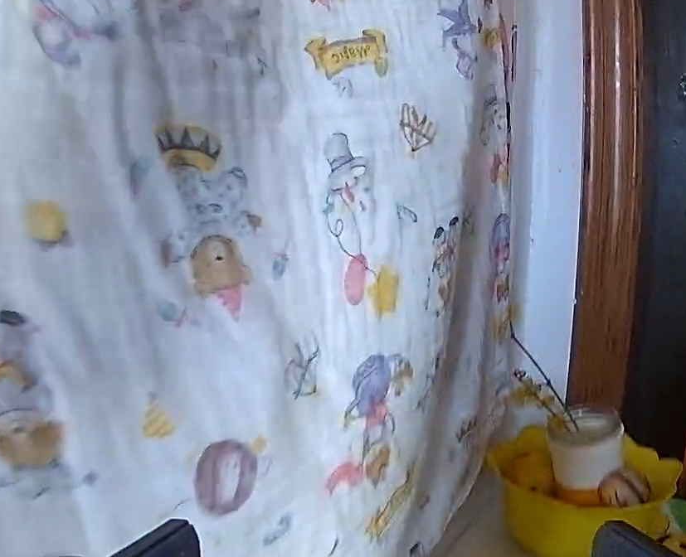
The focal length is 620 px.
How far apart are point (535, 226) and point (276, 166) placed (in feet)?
1.749

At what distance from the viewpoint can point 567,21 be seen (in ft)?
2.298

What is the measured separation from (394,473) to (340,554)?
2.83 inches

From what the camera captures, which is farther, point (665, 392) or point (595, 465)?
point (665, 392)

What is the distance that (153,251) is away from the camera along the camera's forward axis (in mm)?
238

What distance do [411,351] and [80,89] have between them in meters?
0.258

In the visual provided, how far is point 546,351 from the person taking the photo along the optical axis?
2.475 feet

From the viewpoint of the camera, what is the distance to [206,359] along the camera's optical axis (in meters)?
0.256

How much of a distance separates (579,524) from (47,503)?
0.505 m

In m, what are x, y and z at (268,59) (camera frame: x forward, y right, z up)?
(0.289, -0.038, 0.109)

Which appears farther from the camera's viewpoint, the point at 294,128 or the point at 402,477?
the point at 402,477

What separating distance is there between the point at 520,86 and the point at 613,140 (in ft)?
0.422

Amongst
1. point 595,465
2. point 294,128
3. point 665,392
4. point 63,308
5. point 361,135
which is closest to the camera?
point 63,308

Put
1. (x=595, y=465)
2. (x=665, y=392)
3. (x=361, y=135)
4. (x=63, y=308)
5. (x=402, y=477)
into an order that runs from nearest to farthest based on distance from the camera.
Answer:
(x=63, y=308) < (x=361, y=135) < (x=402, y=477) < (x=595, y=465) < (x=665, y=392)

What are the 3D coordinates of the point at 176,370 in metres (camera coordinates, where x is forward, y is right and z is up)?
(0.244, -0.069, -0.036)

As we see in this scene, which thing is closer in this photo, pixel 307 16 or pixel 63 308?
pixel 63 308

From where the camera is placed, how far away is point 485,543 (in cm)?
61.7

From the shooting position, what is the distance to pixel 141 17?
22.8 centimetres

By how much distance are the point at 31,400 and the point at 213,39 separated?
17.0cm

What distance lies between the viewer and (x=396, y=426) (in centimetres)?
38.3

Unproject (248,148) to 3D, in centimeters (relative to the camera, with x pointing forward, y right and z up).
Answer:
(28.0, -4.4, 6.1)

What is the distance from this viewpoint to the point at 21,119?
19.0 centimetres

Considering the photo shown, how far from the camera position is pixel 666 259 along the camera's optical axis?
33.77 inches
